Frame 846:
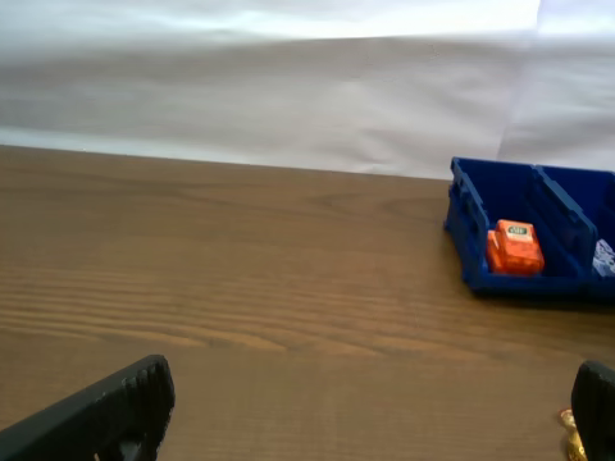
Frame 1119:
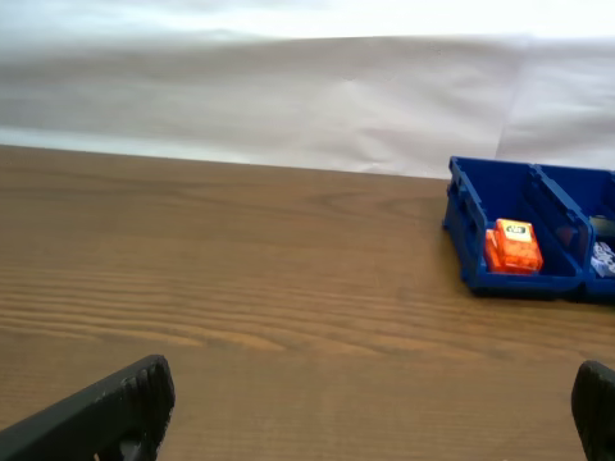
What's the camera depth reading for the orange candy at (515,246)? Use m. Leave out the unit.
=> 0.393
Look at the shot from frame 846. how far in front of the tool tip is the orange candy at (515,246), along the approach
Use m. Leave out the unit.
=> 0.283
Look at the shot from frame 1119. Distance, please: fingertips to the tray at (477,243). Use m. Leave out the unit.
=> 0.300
